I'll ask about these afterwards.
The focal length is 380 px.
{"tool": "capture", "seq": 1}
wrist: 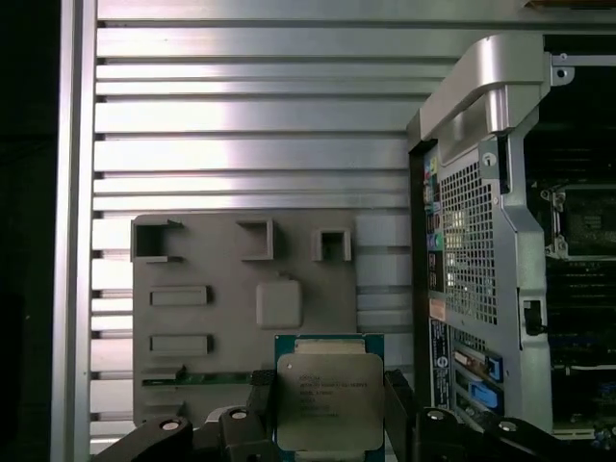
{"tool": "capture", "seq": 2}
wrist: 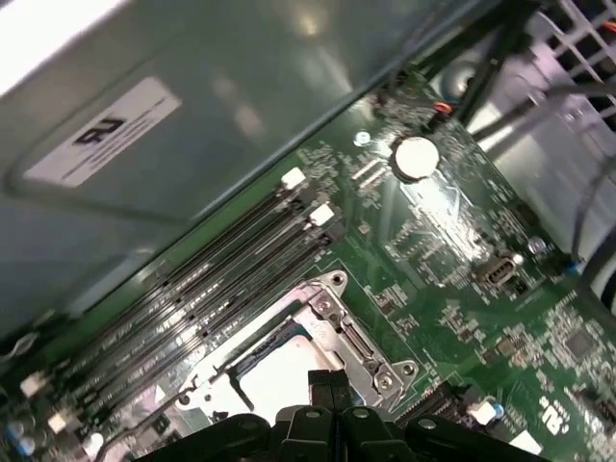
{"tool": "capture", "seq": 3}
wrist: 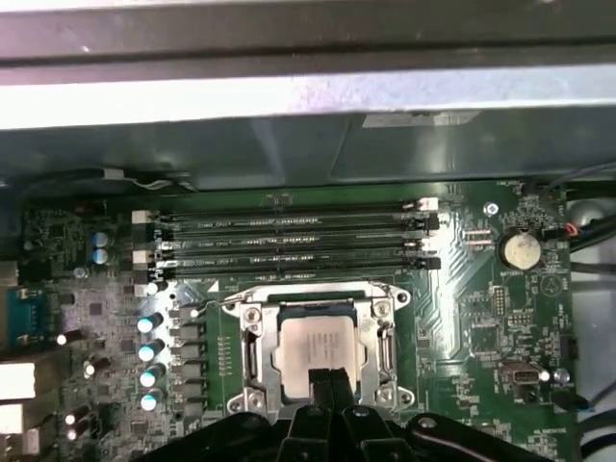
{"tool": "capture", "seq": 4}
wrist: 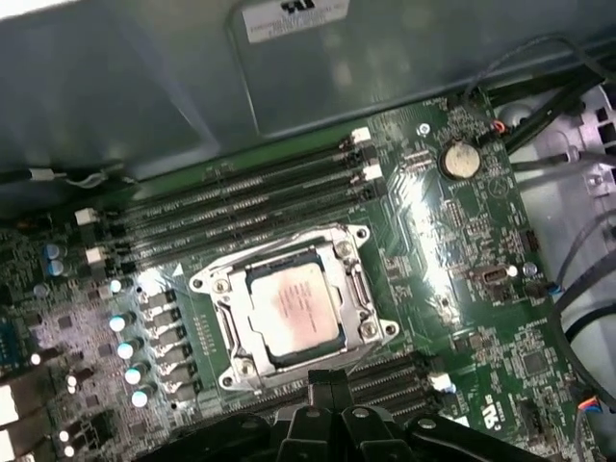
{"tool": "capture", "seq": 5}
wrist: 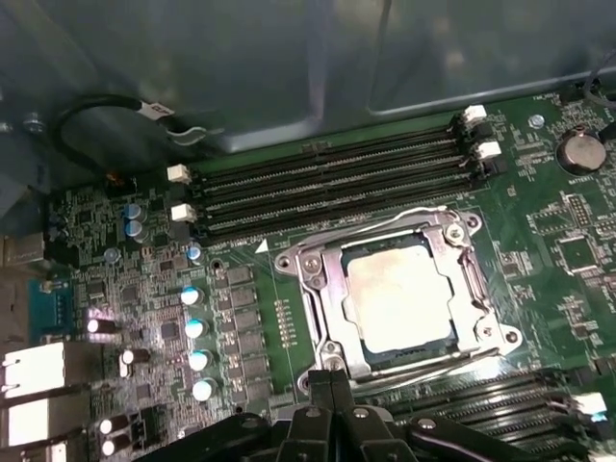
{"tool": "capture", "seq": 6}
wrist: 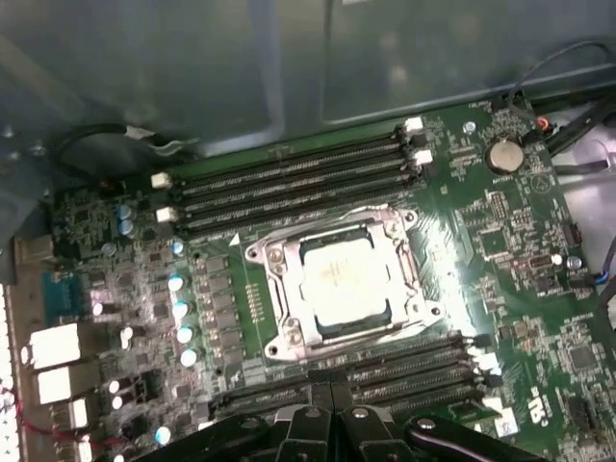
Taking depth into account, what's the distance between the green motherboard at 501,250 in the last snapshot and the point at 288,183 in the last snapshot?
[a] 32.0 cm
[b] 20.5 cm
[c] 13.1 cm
c
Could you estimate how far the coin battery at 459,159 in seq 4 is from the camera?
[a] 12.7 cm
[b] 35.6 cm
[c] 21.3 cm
c
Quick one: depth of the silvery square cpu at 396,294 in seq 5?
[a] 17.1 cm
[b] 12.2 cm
a
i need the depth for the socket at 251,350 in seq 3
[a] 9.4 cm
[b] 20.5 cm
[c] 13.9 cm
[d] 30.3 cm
b
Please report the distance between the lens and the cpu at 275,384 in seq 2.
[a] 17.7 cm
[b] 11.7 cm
a
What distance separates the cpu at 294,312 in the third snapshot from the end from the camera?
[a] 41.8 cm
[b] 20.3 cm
b
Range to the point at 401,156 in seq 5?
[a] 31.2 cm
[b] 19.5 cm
b
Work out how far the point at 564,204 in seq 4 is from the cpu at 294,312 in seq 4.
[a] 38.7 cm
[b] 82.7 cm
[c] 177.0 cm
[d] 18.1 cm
d
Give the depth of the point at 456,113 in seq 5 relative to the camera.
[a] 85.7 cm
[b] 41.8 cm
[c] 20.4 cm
c
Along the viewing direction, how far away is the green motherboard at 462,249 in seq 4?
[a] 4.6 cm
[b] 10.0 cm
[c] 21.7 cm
c
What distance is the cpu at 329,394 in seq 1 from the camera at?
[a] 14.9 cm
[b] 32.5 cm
a
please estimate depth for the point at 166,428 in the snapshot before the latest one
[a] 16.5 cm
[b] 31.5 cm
a
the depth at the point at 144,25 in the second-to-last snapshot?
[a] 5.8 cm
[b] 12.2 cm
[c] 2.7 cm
b
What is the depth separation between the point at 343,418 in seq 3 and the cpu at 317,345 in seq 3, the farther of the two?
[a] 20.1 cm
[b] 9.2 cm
b
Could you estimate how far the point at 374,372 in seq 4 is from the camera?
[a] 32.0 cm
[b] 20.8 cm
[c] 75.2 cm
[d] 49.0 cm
b
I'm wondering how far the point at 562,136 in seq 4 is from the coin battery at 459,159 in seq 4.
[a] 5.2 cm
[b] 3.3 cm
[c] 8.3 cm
c
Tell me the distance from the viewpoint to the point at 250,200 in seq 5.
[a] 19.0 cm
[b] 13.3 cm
a
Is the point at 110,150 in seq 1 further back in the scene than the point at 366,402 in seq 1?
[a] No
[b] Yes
b
